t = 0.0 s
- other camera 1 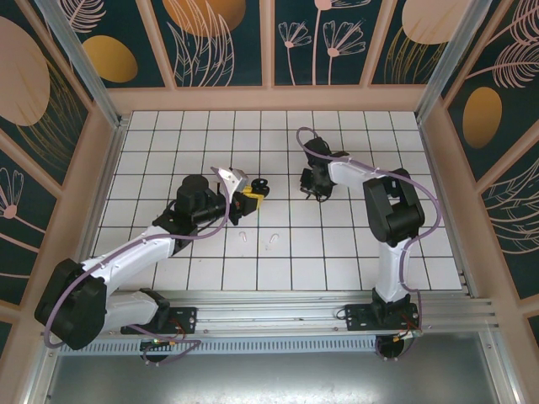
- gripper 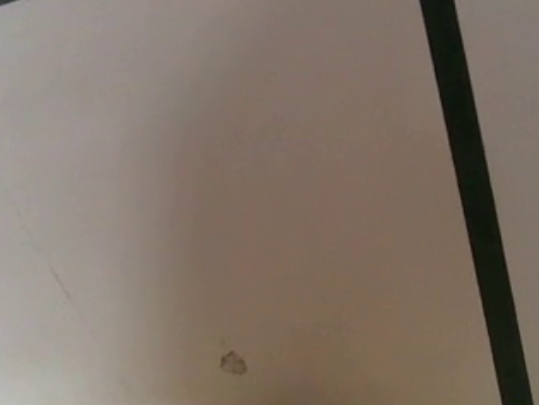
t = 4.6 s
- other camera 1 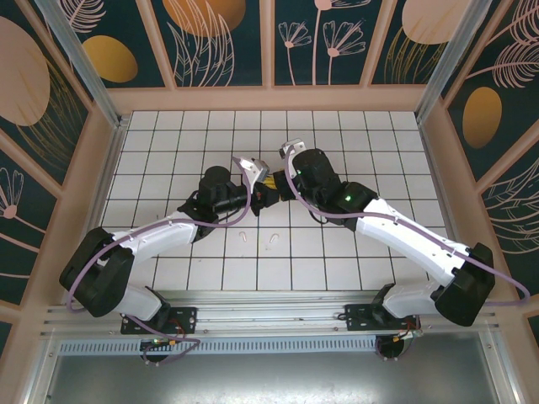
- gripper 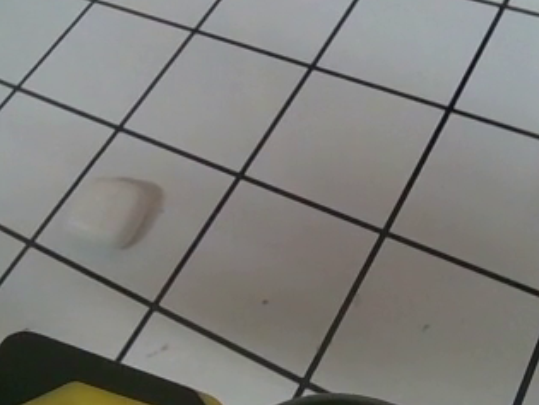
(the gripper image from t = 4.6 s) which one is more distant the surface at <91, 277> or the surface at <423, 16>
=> The surface at <423, 16>.
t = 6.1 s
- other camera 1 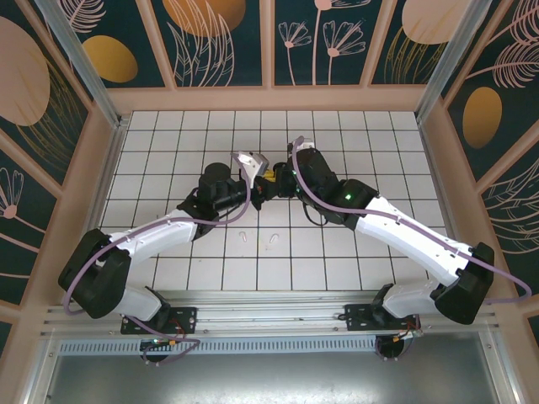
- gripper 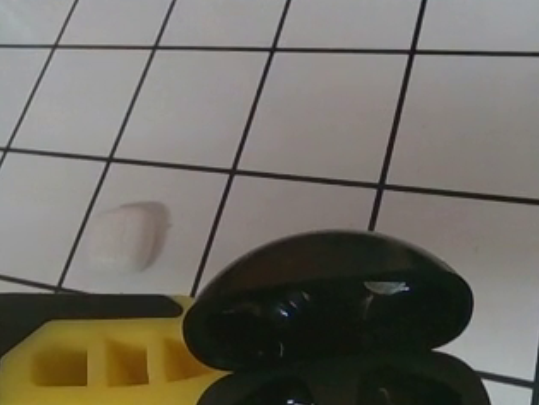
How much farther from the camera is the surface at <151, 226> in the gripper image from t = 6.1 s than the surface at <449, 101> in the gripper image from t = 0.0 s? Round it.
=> 36 cm.
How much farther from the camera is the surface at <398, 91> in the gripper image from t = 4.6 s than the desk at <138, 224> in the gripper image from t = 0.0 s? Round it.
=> 36 cm.
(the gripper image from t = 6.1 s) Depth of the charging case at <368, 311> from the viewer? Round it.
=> 11 cm.
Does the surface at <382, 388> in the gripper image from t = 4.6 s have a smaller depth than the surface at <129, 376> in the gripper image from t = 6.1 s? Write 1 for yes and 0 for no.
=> 0
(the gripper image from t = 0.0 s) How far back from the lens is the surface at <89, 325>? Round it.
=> 10 cm.
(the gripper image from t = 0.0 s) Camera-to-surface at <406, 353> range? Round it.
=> 9 cm.
